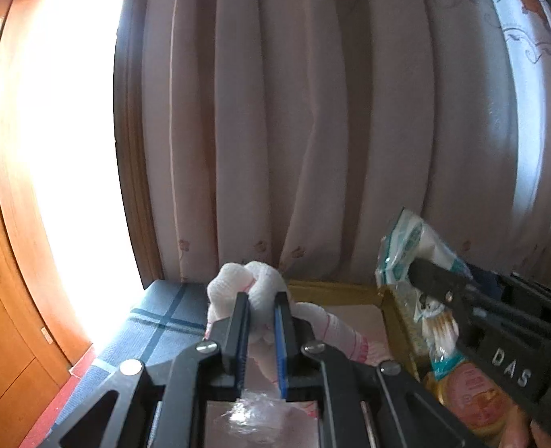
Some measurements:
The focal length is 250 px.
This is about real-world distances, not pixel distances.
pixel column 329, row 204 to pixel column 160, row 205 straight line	26 cm
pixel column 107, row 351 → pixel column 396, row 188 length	41 cm
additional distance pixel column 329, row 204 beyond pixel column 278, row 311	20 cm
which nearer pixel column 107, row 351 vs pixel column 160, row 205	Pixel column 107, row 351
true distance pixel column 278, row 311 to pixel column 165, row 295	29 cm
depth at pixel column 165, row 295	33 cm
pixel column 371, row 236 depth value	32 cm
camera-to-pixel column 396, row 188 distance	29 cm
